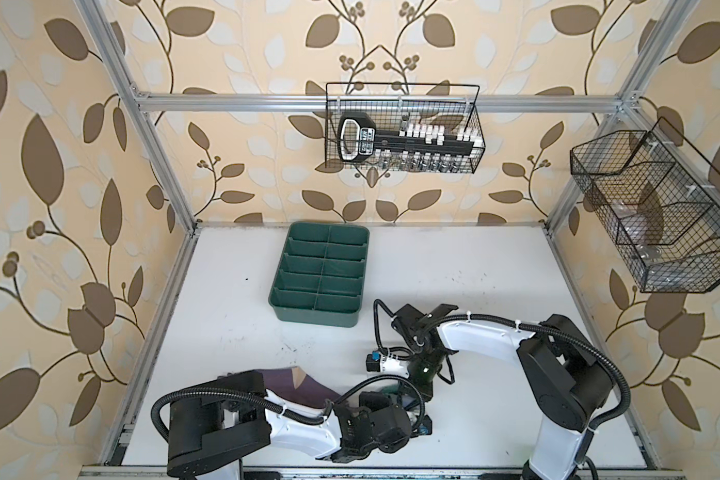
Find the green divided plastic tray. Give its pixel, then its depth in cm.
(317, 282), 100.6 cm
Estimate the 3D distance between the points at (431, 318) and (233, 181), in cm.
73.9
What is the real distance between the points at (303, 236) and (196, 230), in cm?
39.3
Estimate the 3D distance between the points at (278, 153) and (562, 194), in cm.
86.3
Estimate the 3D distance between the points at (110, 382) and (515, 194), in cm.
120.2
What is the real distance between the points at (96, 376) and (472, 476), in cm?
82.8
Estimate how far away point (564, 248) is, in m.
1.22
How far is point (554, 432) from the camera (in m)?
0.55
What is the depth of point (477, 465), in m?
0.78
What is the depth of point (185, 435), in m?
0.45
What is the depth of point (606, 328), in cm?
99.9
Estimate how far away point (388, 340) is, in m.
0.81
